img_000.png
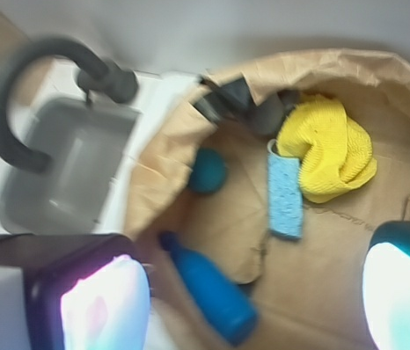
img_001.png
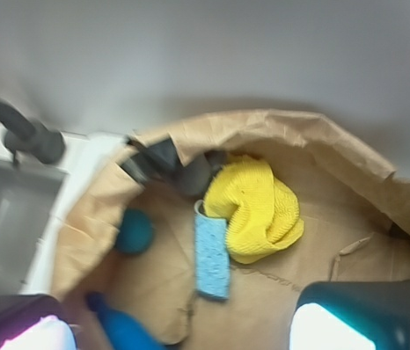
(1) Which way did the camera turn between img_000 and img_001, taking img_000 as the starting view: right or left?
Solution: Right
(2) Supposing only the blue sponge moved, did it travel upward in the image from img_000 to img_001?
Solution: No
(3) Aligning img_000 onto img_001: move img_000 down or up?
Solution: Down
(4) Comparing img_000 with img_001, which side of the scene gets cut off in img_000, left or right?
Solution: Right
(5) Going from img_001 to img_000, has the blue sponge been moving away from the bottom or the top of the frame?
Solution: The bottom
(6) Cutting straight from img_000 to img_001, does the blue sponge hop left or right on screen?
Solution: Left
